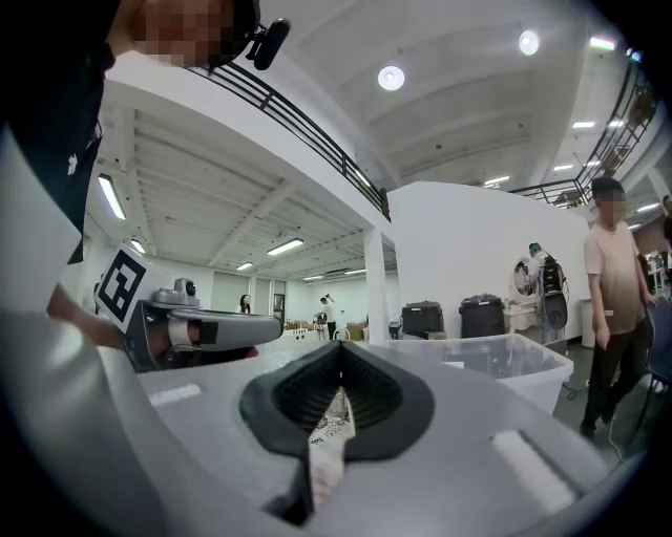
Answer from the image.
Find the depth of the spot at (226, 272). In m, please. Tell me briefly.
Answer:
Roughly 4.88 m from the viewpoint.
Report the depth value at the spot at (373, 162). In m, please. Answer in a sentence.
Answer:
The spot at (373, 162) sits about 4.14 m away.
The spot at (448, 257) and the spot at (226, 272): distance? In m, please. Tell me briefly.
Answer:
Around 6.45 m.
what is distance of the spot at (280, 146) to the camera
In m, please. Answer in a sentence.
Answer:
I'd say 1.26 m.
Could you tell me how far apart the spot at (373, 162) and the spot at (467, 159) really are? In m, please. Tell me briefly.
Answer:
About 4.15 m apart.
How far off is the spot at (288, 258) from whoever took this picture? In m, please. Tell me briefly.
Answer:
4.65 m, roughly.
camera to the spot at (310, 219) distance pls
In m, please. Tell me briefly.
Answer:
2.75 m or so.
